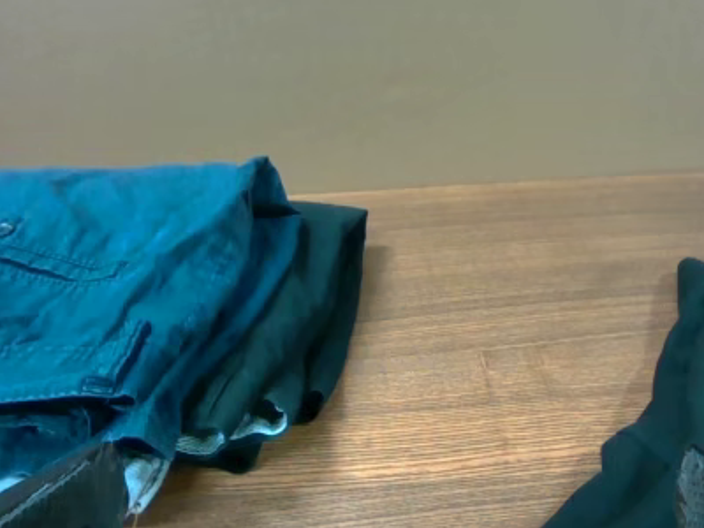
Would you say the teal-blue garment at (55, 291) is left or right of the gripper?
left
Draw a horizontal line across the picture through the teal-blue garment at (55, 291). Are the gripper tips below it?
yes
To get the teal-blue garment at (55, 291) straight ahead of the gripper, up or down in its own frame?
down
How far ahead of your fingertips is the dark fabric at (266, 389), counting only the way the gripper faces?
approximately 6.2 inches
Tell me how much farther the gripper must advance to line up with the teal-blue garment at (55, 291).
approximately 7.1 inches
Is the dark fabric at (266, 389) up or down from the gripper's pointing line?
down
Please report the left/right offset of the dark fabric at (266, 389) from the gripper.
left 2.7 inches
